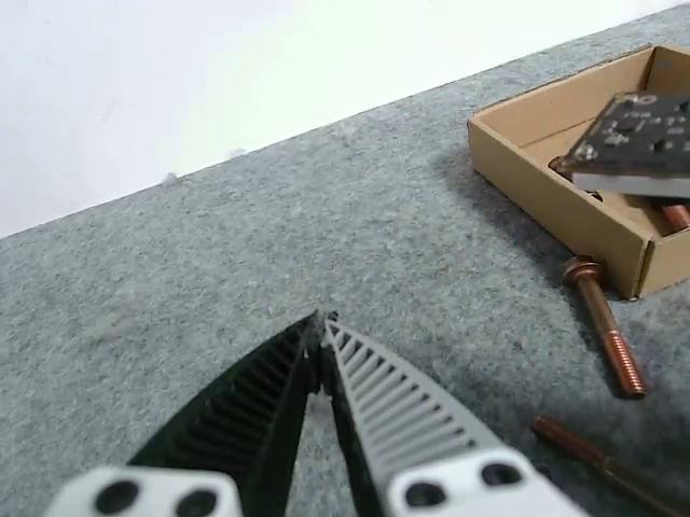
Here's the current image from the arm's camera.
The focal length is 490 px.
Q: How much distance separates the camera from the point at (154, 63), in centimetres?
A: 38.3
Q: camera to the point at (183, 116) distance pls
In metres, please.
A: 0.414
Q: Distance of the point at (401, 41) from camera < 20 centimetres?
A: no
